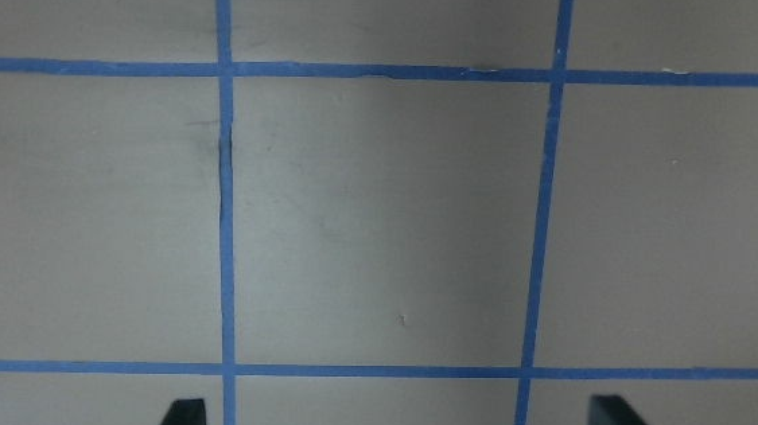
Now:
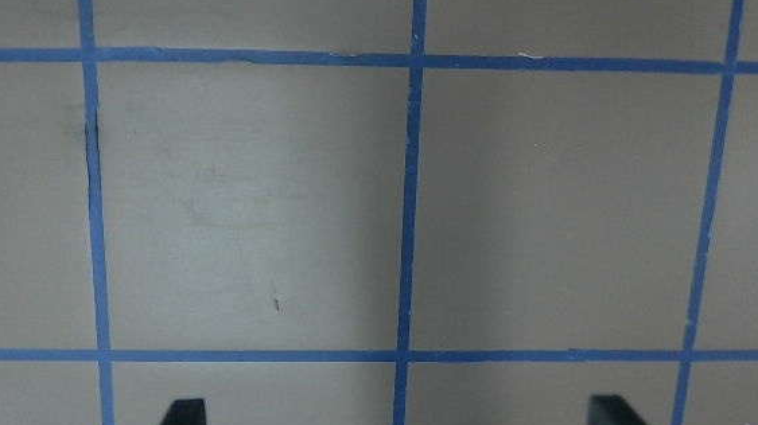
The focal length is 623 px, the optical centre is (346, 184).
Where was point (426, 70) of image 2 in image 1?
[567, 85]
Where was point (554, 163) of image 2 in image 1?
[691, 181]
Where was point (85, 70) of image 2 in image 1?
[221, 85]
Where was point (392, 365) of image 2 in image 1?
[515, 381]
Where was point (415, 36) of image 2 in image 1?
[558, 51]
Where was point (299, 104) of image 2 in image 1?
[436, 120]
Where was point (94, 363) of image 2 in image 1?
[219, 377]
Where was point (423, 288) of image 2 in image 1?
[551, 306]
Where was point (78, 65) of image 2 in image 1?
[214, 80]
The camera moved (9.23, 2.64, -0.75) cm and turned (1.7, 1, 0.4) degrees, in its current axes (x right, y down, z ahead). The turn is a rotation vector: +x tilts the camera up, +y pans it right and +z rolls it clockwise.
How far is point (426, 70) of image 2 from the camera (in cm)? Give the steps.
Match in image 1: (567, 85)
Lens distortion: small
Without the rotation = (567, 85) rotated by (-1.7, -1, -0.4) degrees = (553, 103)
Shift in x = 553 - 426 = 127 px
Pixels from centre = 553 - 346 = 207 px
Depth = (focal length * move right - pixels from centre * move ahead) / shift = (623 * 9.23 - 207 * (-0.75)) / 127 = (5750.29 - (-155.25)) / 127 = 5905.54 / 127 = 46.5 cm
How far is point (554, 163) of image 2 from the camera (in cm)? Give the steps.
Match in image 1: (691, 181)
Lens distortion: small
Without the rotation = (691, 181) rotated by (-1.7, -1, -0.4) degrees = (677, 197)
Shift in x = 677 - 554 = 123 px
Pixels from centre = 677 - 346 = 331 px
Depth = (focal length * move right - pixels from centre * move ahead) / shift = (623 * 9.23 - 331 * (-0.75)) / 123 = (5750.29 - (-248.25)) / 123 = 5998.54 / 123 = 48.8 cm
